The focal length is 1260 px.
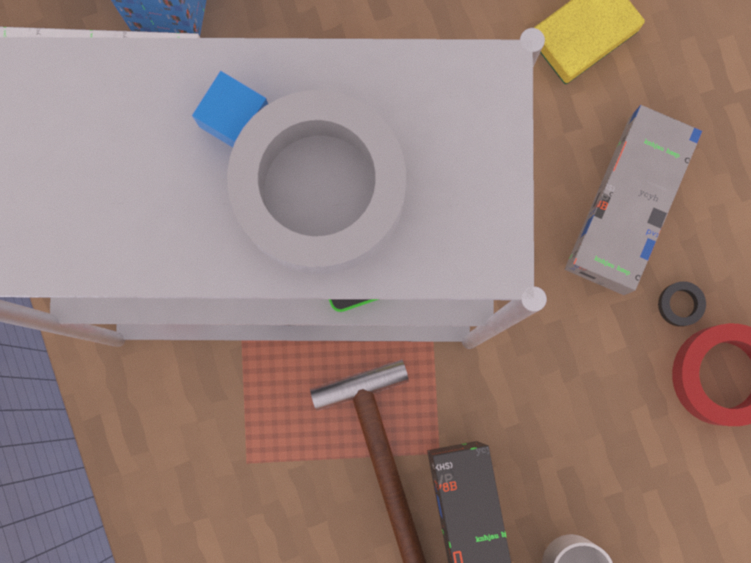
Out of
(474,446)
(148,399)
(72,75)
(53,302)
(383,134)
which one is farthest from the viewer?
(148,399)

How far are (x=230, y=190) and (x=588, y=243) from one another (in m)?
0.67

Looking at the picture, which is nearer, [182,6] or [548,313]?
[182,6]

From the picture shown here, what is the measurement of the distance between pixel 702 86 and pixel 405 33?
353 mm

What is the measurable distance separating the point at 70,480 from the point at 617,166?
1097 millimetres

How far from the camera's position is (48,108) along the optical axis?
86.3cm

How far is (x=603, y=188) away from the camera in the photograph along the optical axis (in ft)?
4.64

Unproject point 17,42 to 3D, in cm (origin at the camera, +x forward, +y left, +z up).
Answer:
(86.7, 24.6, 16.4)

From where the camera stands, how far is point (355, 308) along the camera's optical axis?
114.3cm

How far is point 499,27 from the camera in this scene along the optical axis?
147.9 cm

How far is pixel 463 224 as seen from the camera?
855 mm

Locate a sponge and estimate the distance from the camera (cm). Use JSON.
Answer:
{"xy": [586, 34], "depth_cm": 143.8}

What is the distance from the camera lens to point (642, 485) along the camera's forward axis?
142.8 cm

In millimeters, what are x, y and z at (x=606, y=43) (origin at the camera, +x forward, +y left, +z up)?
(1437, -263, 272)

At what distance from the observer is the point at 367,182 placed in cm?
85.7

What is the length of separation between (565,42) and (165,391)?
607 millimetres

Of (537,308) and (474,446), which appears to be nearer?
(537,308)

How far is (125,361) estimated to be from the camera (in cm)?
144.2
